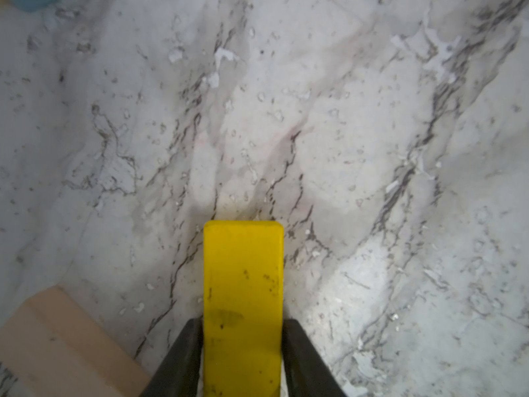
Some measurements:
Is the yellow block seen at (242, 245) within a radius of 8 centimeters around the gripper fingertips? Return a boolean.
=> true
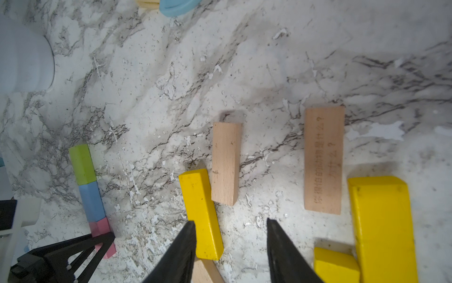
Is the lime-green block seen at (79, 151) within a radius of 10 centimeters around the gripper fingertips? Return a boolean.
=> false
